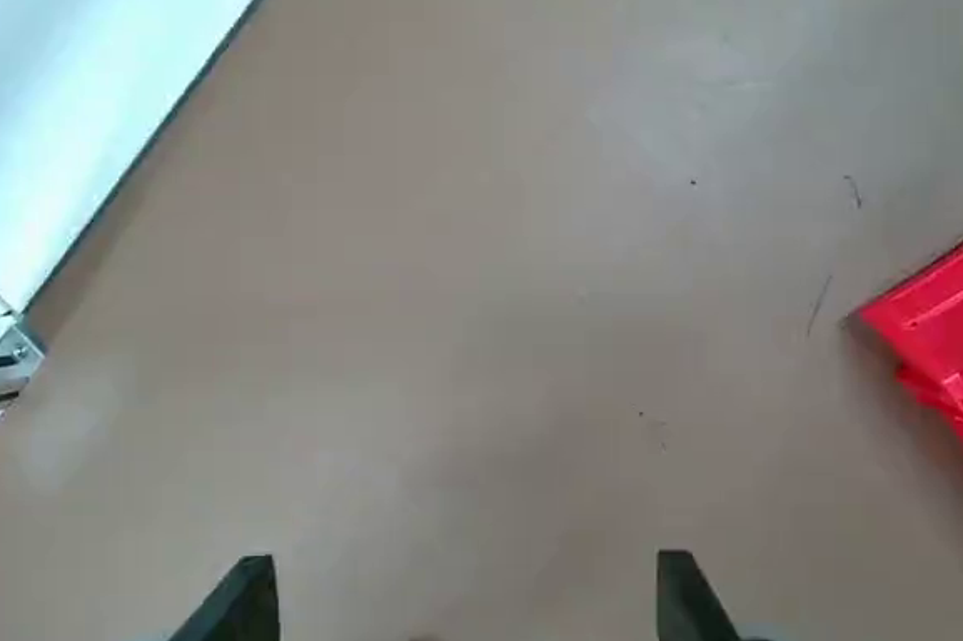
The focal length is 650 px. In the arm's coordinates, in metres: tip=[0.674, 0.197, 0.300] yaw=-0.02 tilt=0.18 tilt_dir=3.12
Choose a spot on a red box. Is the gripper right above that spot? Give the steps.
Red box: at (960, 324)
Where the gripper would land: (574, 363)
Error right in the picture ≈ 0.227 m
Error up in the picture ≈ 0.032 m
Picture right, in the arm's axes = (cos(yaw), sin(yaw)) = (cos(-0.02), sin(-0.02)) = (1.000, -0.020)
Picture up, in the arm's axes = (-sin(yaw), cos(yaw)) = (0.020, 1.000)
Move = error right × picture right + error up × picture up = 0.227 × (1.000, -0.020) + 0.032 × (0.020, 1.000) = (0.228, 0.027) m
New position = tip + move = (0.674, 0.197) + (0.228, 0.027) = (0.902, 0.224) m
Length of the move = √(0.228² + 0.027²) = 0.230 m
Lined up (within 0.02 m)? 0.230 ≥ 0.02, so no
